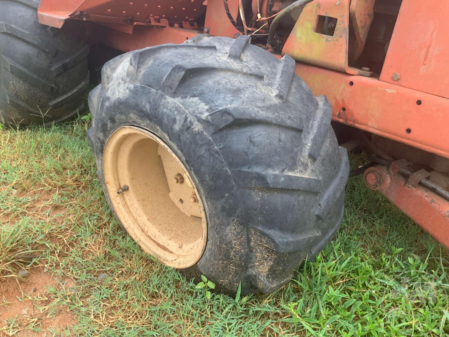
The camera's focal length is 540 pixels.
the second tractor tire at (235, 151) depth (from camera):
1417 millimetres
